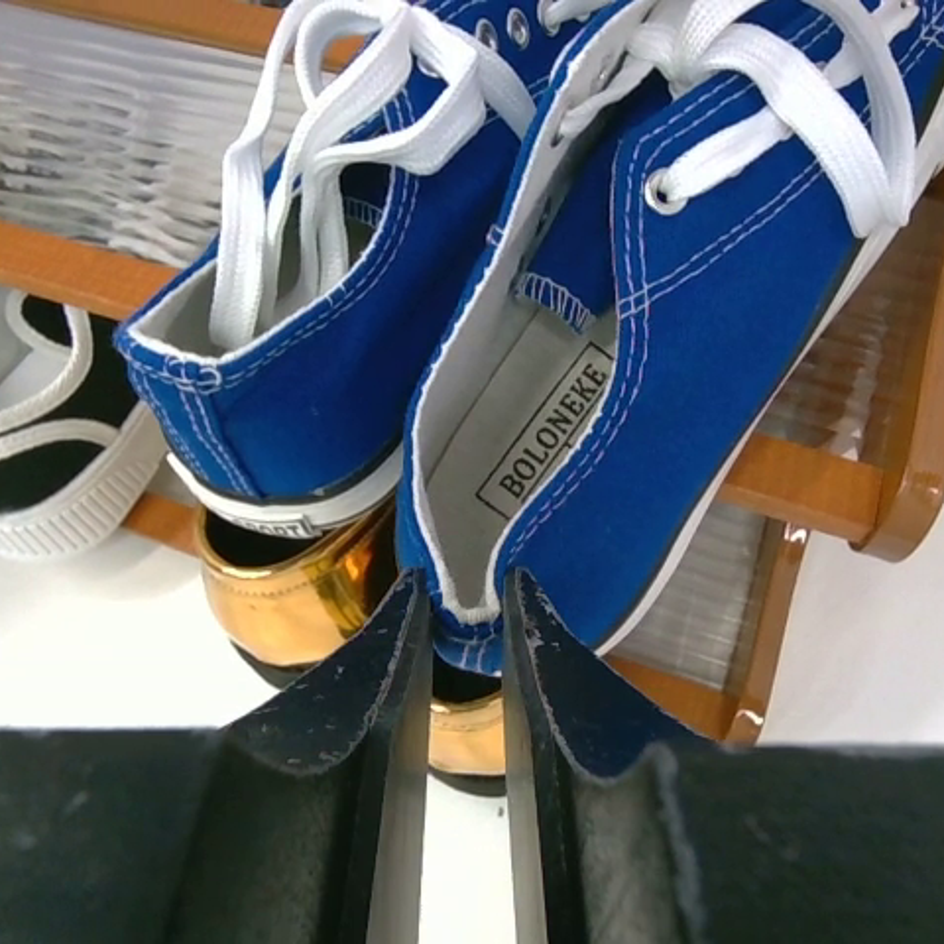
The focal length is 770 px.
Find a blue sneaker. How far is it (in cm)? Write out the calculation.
Position in the image: (710, 187)
Opposite edges: (511, 191), (787, 374)
Span in pixels = sqrt((787 - 511)^2 + (374 - 191)^2) = 331 px
Physical span: about 7.1 cm
Depth = focal length * physical span / span in pixels = 770 * 7.1 / 331 = 16.5 cm
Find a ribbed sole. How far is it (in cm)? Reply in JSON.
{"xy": [85, 512], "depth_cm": 32.8}
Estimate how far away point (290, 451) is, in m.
0.17
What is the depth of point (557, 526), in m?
0.15
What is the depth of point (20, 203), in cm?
33.5
